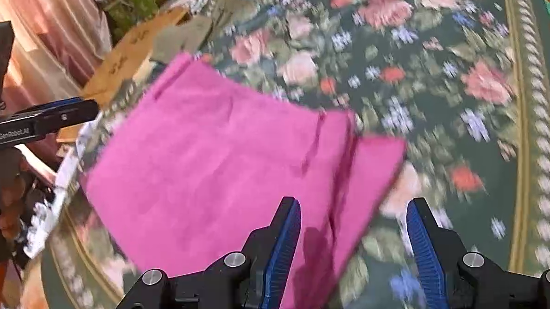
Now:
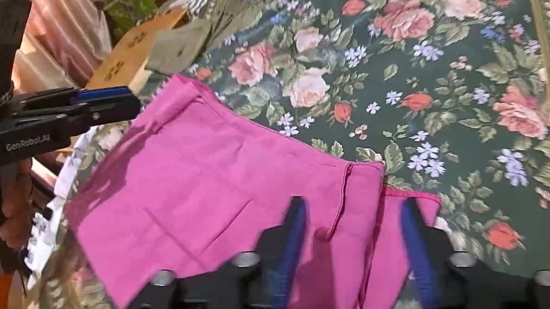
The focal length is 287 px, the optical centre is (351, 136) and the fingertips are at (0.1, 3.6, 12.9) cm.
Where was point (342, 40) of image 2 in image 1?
[330, 28]
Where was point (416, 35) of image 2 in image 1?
[395, 23]
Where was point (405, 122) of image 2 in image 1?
[381, 92]
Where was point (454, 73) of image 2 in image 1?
[426, 52]
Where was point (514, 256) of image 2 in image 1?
[476, 198]
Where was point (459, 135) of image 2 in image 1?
[429, 101]
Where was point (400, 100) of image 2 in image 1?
[378, 74]
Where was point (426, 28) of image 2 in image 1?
[404, 17]
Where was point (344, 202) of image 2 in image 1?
[317, 139]
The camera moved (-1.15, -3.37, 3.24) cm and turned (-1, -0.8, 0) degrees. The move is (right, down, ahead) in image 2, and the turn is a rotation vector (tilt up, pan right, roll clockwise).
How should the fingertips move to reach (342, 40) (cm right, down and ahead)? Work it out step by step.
Match in image 1: (330, 28)
Lens distortion: too large to triangulate
Depth by eye ≈ 29.2 cm
Right of the camera ≈ -1.0 cm
Down from the camera ≈ -10.2 cm
From the fingertips = (right, down, depth) - fingertips = (-1.0, -10.2, 29.2) - (0.1, 3.6, 12.9) = (-1.1, -13.8, 16.3) cm
Is that point where the fingertips would close? no
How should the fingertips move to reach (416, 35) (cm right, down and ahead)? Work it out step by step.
Match in image 1: (395, 23)
Lens distortion: too large to triangulate
Depth by eye ≈ 27.5 cm
Right of the camera ≈ 6.7 cm
Down from the camera ≈ -10.3 cm
From the fingertips = (right, down, depth) - fingertips = (6.7, -10.3, 27.5) - (0.1, 3.6, 12.9) = (6.6, -13.9, 14.6) cm
Is that point where the fingertips would close? no
